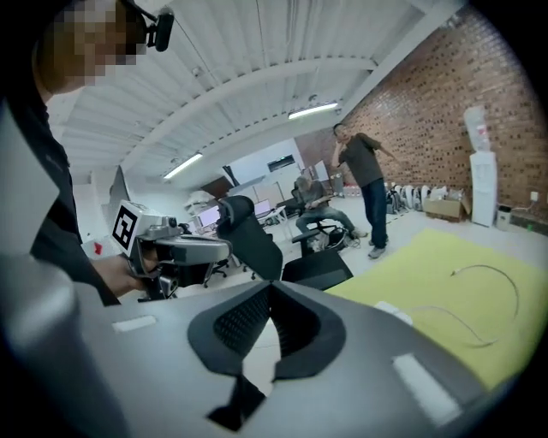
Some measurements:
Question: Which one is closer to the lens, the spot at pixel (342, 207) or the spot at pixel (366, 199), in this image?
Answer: That's the spot at pixel (366, 199).

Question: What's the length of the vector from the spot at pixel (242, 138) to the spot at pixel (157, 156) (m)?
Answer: It comes to 2.21m.

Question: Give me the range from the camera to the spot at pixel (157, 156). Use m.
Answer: I'd estimate 2.30m.

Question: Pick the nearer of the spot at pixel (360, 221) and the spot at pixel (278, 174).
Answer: I'd say the spot at pixel (360, 221).

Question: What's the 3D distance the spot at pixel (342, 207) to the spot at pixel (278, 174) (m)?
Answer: 2.45m or so.

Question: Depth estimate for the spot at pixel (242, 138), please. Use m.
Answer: 3.14m from the camera.

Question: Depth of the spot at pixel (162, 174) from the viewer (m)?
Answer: Roughly 3.18m.

